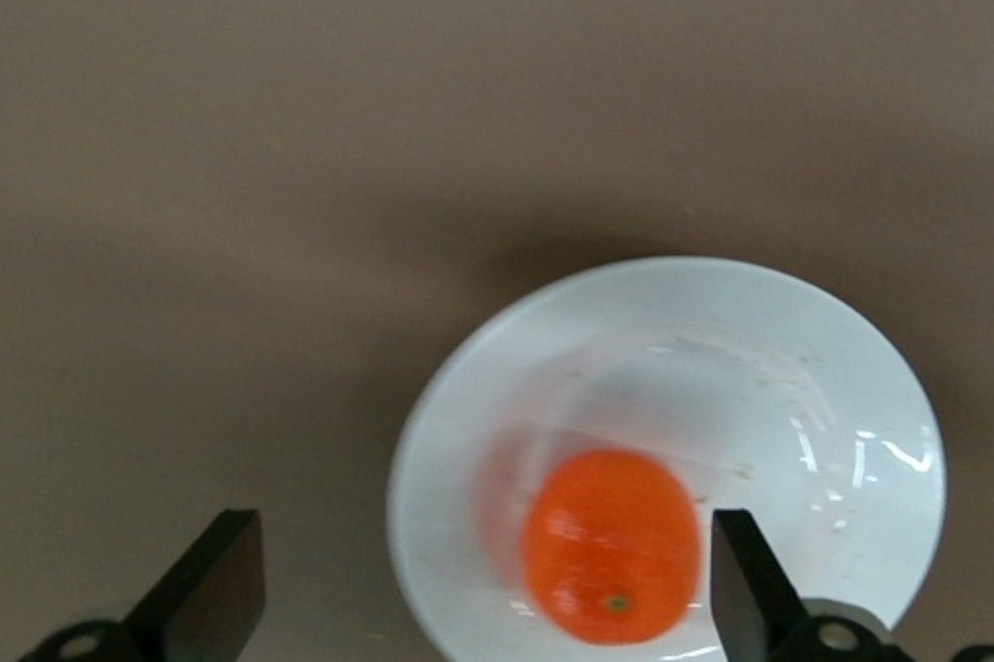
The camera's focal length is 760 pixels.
For the fingertips to be even with the orange at column 611, row 539, the arm must advance 4.7 inches.
Lining the jaws up with the orange at column 611, row 539 requires a translation of 1.5 inches right and 2.5 inches down.
